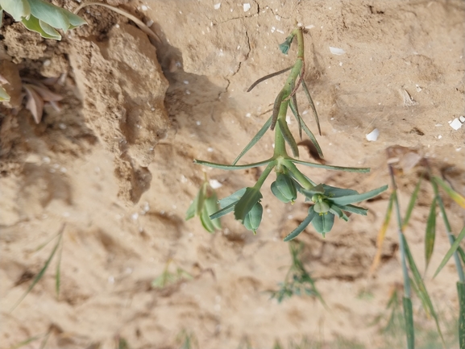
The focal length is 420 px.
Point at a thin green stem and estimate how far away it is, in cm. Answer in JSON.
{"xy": [400, 238], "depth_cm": 14.5}
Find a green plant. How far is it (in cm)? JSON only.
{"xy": [286, 164], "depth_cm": 9.8}
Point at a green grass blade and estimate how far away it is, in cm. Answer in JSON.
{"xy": [422, 289], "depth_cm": 13.7}
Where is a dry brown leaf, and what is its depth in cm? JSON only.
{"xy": [44, 92], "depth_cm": 12.9}
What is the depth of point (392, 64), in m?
0.111
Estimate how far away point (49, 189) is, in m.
0.157
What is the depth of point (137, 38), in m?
0.118
